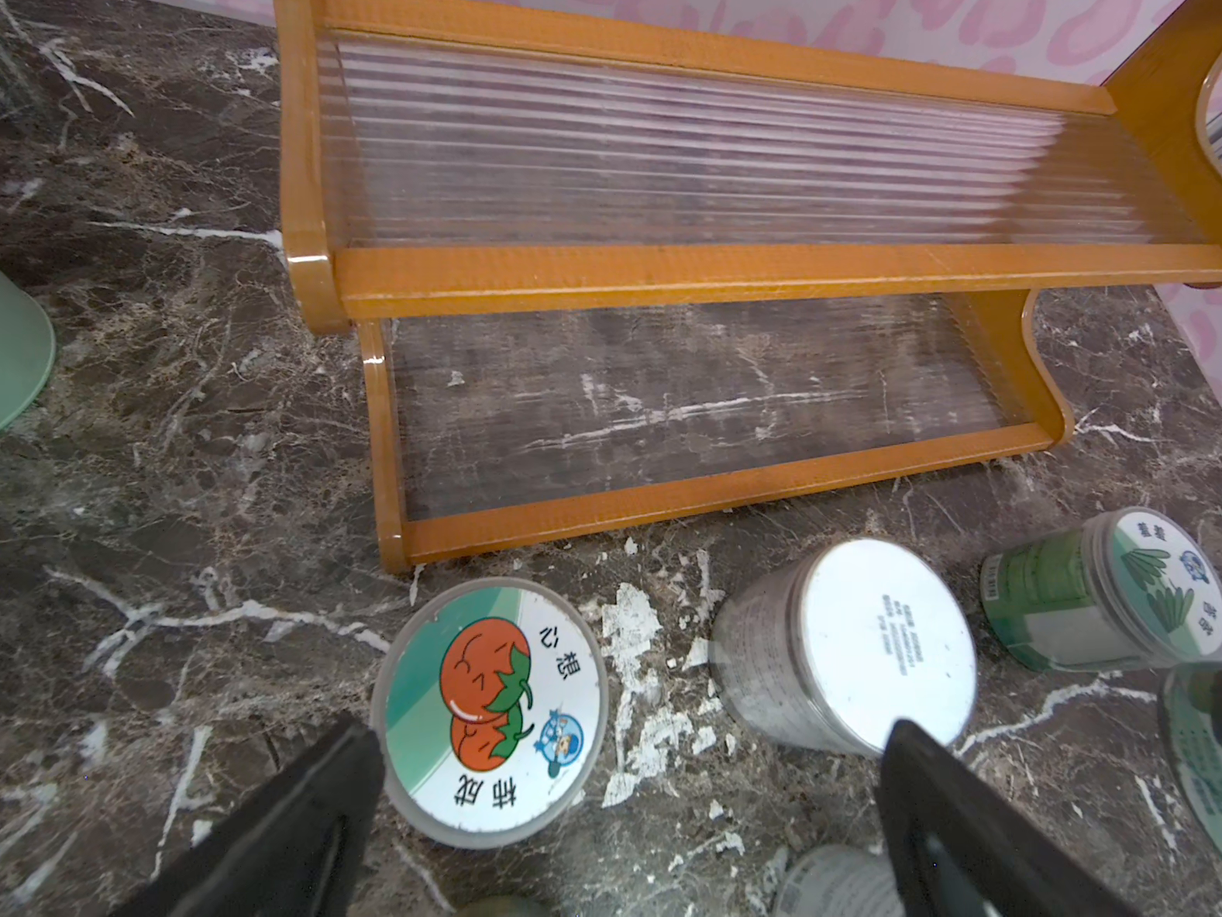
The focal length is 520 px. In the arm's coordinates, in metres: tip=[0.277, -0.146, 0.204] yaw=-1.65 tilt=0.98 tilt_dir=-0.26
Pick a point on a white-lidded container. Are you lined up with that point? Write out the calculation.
White-lidded container: pixel (841, 650)
Where the gripper would land if it went straight down: (551, 745)
Offset right in the image ≈ 0.114 m
Offset up in the image ≈ 0.031 m
Image right, in the arm's axes = (cos(yaw), sin(yaw)) = (cos(-1.65), sin(-1.65)) = (-0.079, -0.997)
Image up, in the arm's axes = (-sin(yaw), cos(yaw)) = (0.997, -0.079)
Move = offset right × image right + offset up × image up = 0.114 × (-0.079, -0.997) + 0.031 × (0.997, -0.079) = (0.022, -0.116) m
Goal = tip + move = (0.277, -0.146) + (0.022, -0.116) = (0.299, -0.262) m
Length of the move = √(0.022² + (-0.116)²) = 0.118 m
Lined up (within 0.02 m)? 0.118 ≥ 0.02, so no
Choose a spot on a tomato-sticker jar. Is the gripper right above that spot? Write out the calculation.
Tomato-sticker jar: pixel (490, 692)
Where the gripper would land if it went straight down: (551, 745)
Offset right in the image ≈ -0.023 m
Offset up in the image ≈ 0.015 m
Image right, in the arm's axes = (cos(yaw), sin(yaw)) = (cos(-1.65), sin(-1.65)) = (-0.079, -0.997)
Image up, in the arm's axes = (-sin(yaw), cos(yaw)) = (0.997, -0.079)
Move = offset right × image right + offset up × image up = -0.023 × (-0.079, -0.997) + 0.015 × (0.997, -0.079) = (0.017, 0.022) m
Goal = tip + move = (0.277, -0.146) + (0.017, 0.022) = (0.294, -0.124) m
Length of the move = √(0.017² + 0.022²) = 0.028 m
Lined up (within 0.02 m)? 0.028 ≥ 0.02, so no
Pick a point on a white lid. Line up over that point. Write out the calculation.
White lid: pixel (887, 643)
Where the gripper would land if it went straight down: (551, 745)
Offset right in the image ≈ 0.137 m
Offset up in the image ≈ 0.034 m
Image right, in the arm's axes = (cos(yaw), sin(yaw)) = (cos(-1.65), sin(-1.65)) = (-0.079, -0.997)
Image up, in the arm's axes = (-sin(yaw), cos(yaw)) = (0.997, -0.079)
Move = offset right × image right + offset up × image up = 0.137 × (-0.079, -0.997) + 0.034 × (0.997, -0.079) = (0.023, -0.139) m
Goal = tip + move = (0.277, -0.146) + (0.023, -0.139) = (0.300, -0.285) m
Length of the move = √(0.023² + (-0.139)²) = 0.141 m
Lined up to begin with (within 0.02 m)? 0.141 ≥ 0.02, so no
